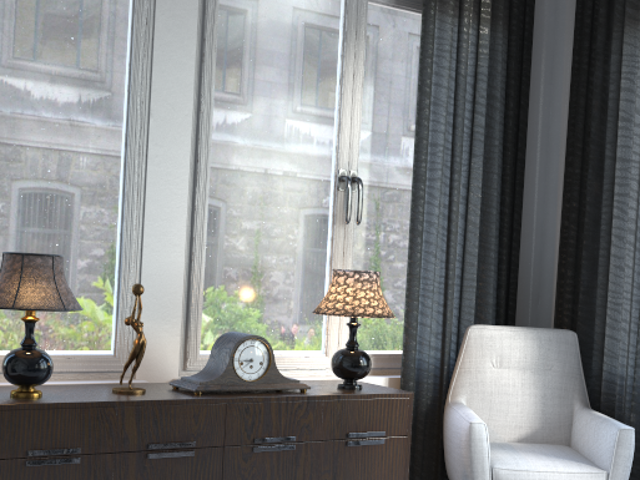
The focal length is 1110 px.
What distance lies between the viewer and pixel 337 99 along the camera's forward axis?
409 centimetres

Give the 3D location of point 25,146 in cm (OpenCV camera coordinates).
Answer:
(-90, -29, 349)

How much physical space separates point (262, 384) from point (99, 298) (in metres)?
0.62

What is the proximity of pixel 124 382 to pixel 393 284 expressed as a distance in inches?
45.9

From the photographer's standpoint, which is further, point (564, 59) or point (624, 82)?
point (564, 59)

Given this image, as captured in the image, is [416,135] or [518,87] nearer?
[416,135]

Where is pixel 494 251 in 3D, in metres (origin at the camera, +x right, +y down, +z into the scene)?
(0.68, 0.04, 4.27)

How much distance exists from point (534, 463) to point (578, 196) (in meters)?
1.17

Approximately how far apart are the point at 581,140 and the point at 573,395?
1007mm

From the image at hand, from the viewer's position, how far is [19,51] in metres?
3.48

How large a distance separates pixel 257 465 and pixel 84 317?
2.47ft

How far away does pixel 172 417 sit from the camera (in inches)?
126

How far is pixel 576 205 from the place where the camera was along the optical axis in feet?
14.1

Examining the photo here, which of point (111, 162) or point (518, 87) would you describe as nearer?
point (111, 162)

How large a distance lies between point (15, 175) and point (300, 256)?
3.44 ft

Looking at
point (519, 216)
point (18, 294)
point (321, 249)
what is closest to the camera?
point (18, 294)

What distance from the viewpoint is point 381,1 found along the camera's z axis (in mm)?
4166

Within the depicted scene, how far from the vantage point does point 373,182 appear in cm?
419

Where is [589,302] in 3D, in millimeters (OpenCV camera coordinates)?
(1055, 244, 4260)

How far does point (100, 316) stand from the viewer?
11.9ft

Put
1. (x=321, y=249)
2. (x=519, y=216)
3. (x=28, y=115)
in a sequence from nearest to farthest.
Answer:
1. (x=28, y=115)
2. (x=321, y=249)
3. (x=519, y=216)

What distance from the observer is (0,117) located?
3.45 metres

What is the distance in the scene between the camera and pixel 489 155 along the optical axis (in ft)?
14.1
